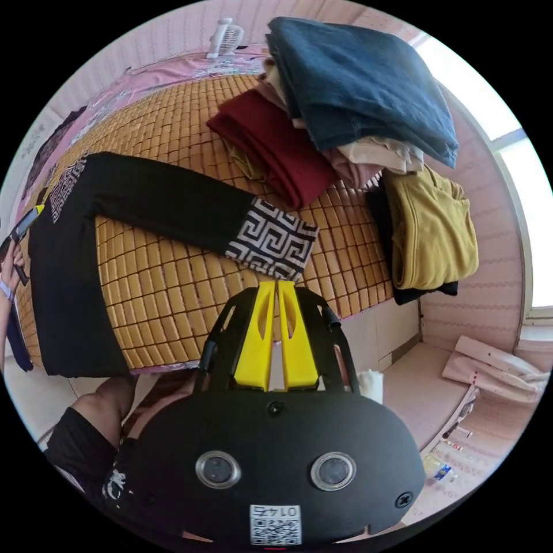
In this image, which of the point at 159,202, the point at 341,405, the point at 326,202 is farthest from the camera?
the point at 326,202

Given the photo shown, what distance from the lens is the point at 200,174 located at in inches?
8.81

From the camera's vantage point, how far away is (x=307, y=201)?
23.6 centimetres

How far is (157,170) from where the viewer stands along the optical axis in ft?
0.67

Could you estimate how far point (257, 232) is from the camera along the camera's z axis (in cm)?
24.3

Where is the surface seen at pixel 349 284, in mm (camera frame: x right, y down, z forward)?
(132, 5, 279)

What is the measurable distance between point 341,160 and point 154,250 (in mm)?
327

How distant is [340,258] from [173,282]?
0.28m

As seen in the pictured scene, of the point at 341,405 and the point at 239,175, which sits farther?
the point at 239,175

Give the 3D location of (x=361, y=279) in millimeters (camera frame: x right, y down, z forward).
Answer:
(160, -6, 284)

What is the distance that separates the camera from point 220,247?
0.23m

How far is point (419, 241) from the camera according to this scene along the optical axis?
8.29 inches

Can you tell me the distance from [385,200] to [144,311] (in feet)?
1.67

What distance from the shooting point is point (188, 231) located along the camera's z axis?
0.723 feet

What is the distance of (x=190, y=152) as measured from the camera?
0.23 m

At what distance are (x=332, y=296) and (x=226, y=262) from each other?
0.609 ft

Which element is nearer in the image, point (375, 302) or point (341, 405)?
point (341, 405)

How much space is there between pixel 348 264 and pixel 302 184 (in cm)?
16.1

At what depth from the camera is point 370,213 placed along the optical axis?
0.30 metres

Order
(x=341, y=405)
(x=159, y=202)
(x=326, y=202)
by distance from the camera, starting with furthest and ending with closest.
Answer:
(x=326, y=202), (x=159, y=202), (x=341, y=405)

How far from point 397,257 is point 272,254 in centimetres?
23.6

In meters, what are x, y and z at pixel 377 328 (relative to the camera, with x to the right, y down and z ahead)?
(0.732, 0.337, 1.033)
